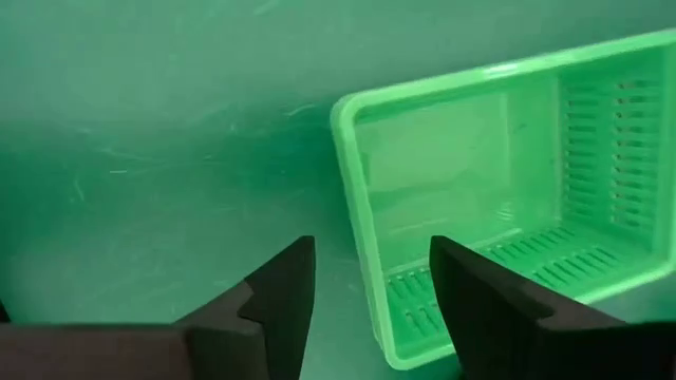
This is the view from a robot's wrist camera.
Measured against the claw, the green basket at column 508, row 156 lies right.
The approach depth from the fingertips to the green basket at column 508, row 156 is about 10 cm.
